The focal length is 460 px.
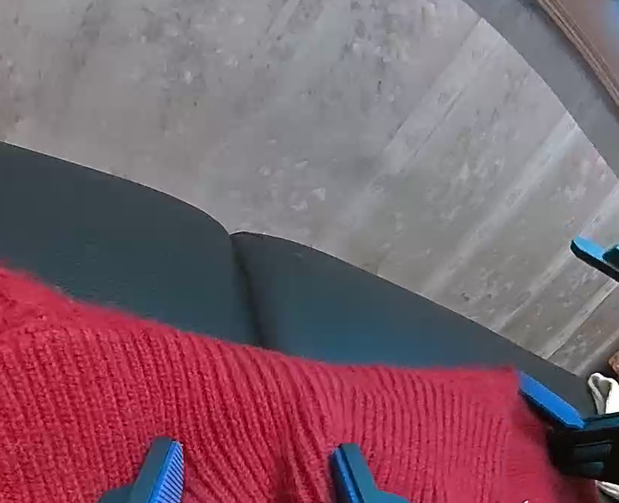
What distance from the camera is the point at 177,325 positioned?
0.615ft

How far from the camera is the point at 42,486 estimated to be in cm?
8.7

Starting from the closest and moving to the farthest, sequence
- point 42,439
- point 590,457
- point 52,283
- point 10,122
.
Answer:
point 42,439, point 52,283, point 590,457, point 10,122

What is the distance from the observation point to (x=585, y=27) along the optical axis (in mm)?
441

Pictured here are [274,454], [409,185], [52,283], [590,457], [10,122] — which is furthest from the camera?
[409,185]

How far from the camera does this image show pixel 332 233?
548 mm

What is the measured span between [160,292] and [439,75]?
1.288 feet

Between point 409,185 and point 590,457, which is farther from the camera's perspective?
point 409,185

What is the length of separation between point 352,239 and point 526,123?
264 millimetres

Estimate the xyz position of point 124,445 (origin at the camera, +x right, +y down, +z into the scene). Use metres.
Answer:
(-0.048, 0.050, 0.105)

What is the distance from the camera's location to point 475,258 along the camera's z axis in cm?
61.1

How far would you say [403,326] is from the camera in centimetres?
30.5

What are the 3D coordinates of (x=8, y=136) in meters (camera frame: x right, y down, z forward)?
(-0.312, -0.136, 0.407)

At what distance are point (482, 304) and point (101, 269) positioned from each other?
60.0 centimetres

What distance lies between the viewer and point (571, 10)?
1.405 feet

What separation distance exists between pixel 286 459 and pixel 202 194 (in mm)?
401

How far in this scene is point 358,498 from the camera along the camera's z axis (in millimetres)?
94

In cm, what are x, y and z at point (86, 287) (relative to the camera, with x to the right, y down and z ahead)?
(-9.1, 1.3, 17.4)

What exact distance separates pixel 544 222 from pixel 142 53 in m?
0.55

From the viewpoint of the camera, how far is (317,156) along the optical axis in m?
0.49

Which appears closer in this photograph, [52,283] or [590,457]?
[52,283]

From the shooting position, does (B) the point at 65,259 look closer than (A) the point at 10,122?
Yes

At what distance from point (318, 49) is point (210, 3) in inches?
4.42
